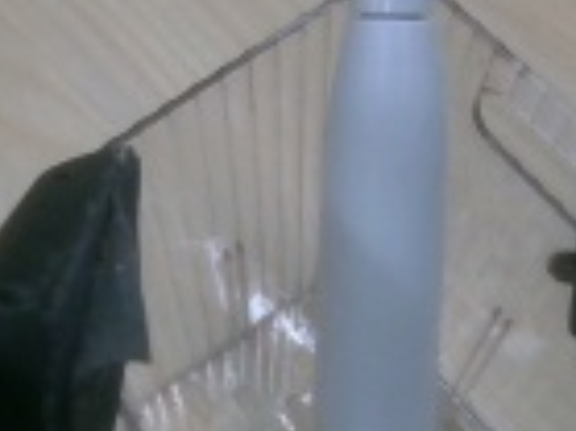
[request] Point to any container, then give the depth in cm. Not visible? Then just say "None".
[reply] (x=229, y=142), 18.2 cm
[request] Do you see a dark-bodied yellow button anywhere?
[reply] No.
